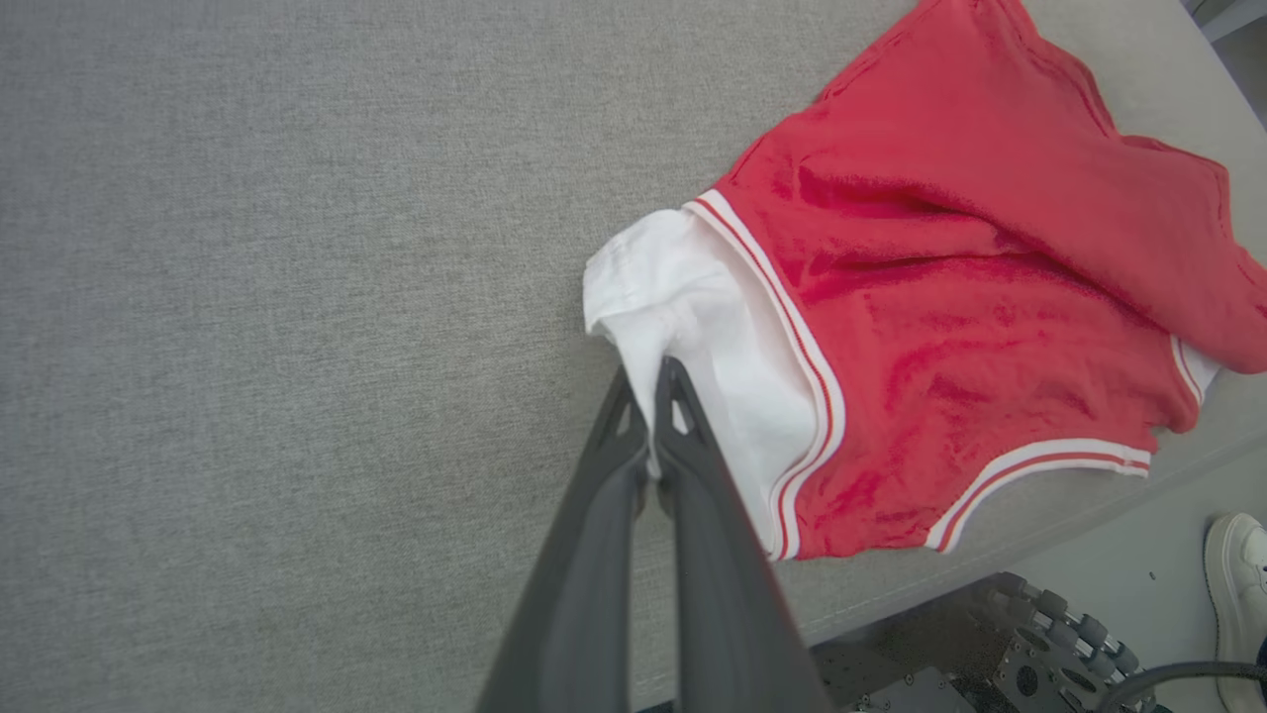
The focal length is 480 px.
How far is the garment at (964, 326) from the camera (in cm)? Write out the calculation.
True size ≈ 21.7 cm
Endpoints: (801, 112), (1072, 467)
Apparent size = √((1072 - 801)² + (467 - 112)²) = 447 px
Depth = focal length · true size / apparent size = 480 · 21.7 / 447 = 23.3 cm
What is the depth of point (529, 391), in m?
0.180
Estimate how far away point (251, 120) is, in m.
0.178
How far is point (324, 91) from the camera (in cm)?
18.7
